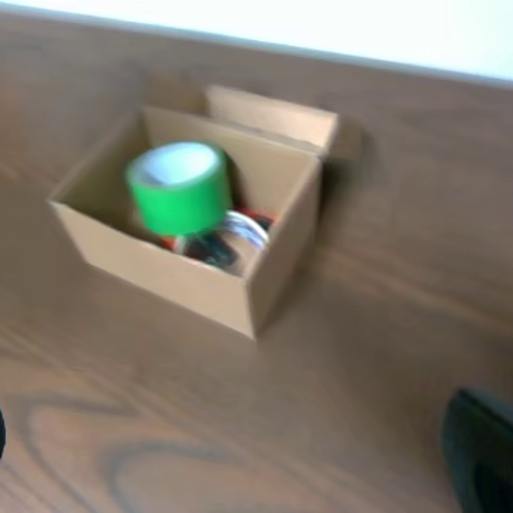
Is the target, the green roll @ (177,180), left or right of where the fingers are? That's left.
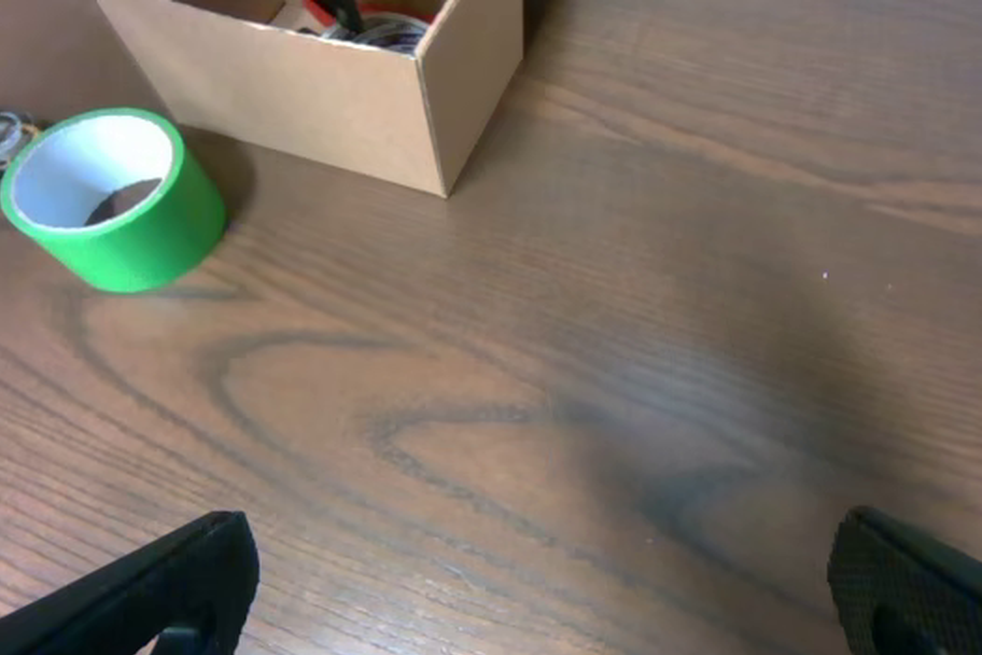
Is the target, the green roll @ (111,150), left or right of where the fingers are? That's left.
